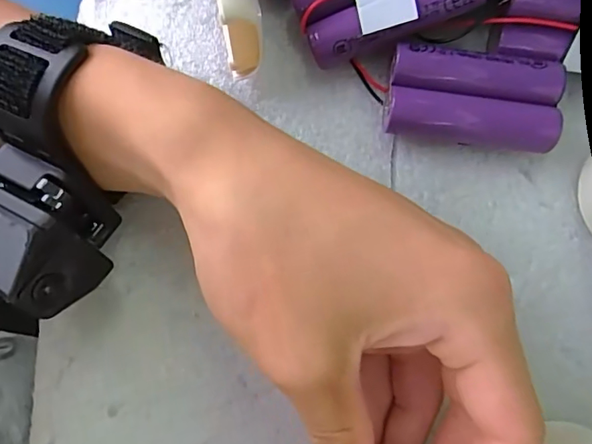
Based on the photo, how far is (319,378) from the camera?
0.413 ft

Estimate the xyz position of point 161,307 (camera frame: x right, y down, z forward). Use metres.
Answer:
(-0.052, 0.033, 0.195)

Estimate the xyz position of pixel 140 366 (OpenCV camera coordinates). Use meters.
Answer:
(-0.059, 0.054, 0.189)

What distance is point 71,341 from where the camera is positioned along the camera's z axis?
0.632 ft

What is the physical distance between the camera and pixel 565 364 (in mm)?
192

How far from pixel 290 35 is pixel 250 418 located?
15.5 cm

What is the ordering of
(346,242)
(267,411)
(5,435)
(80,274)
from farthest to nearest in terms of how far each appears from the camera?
(5,435)
(267,411)
(80,274)
(346,242)

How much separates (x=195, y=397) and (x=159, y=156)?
0.325 feet

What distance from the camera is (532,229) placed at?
20.2cm

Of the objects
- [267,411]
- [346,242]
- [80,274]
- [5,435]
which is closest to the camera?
[346,242]

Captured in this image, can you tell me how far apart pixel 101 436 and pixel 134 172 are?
0.102m

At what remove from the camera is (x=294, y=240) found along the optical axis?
0.123 meters

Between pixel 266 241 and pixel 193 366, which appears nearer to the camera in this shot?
pixel 266 241

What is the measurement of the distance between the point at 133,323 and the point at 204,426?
47 millimetres

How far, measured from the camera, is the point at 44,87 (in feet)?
0.485

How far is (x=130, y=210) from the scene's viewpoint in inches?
7.81

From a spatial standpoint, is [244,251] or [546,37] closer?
[244,251]

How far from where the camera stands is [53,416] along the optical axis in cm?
18.7

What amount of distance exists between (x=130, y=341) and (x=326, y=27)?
0.469ft

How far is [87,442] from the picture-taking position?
0.185 metres

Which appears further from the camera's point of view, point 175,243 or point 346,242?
point 175,243

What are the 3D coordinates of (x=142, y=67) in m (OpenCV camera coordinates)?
(-0.046, -0.047, 0.151)

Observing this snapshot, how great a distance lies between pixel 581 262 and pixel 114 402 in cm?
18.8
